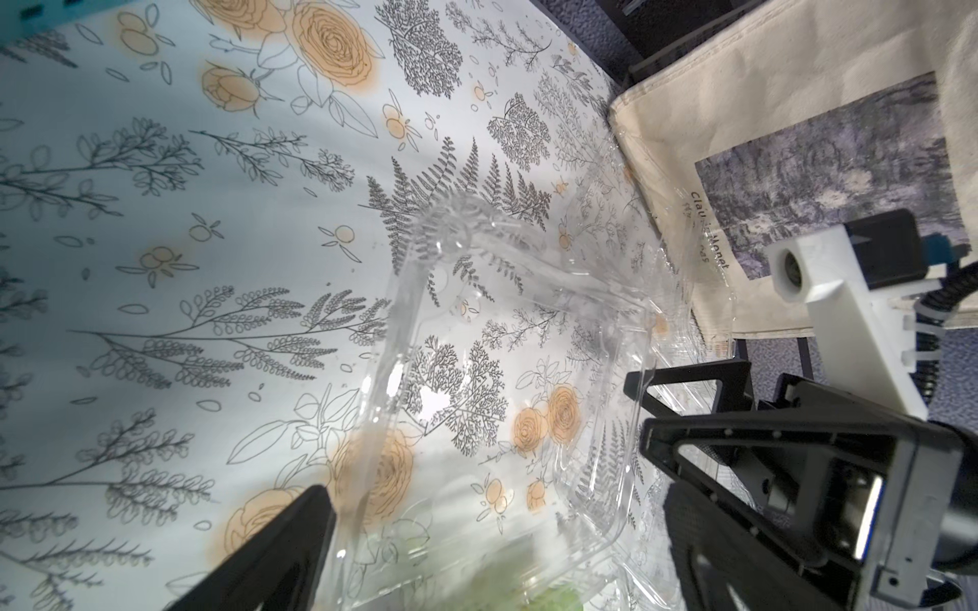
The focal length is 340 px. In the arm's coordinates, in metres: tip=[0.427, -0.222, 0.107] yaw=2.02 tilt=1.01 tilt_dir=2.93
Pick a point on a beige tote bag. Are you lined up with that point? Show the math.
Beige tote bag: at (768, 106)
Where the gripper would land if lowered straight down: (362, 461)
Offset right in the image ≈ 0.281 m
Offset up in the image ≈ 0.262 m
Image right, in the arm's axes = (cos(yaw), sin(yaw)) = (cos(2.02), sin(2.02)) = (-0.434, 0.901)
Image up, in the arm's axes = (-sin(yaw), cos(yaw)) = (-0.901, -0.434)
Move = offset right × image right + offset up × image up = 0.281 × (-0.434, 0.901) + 0.262 × (-0.901, -0.434) = (-0.358, 0.139) m
New position = tip + move = (0.427, -0.222) + (-0.358, 0.139) = (0.069, -0.083) m
Distance to move = √((-0.358)² + 0.139²) = 0.384 m
Lined up (within 0.02 m)? 0.384 ≥ 0.02, so no
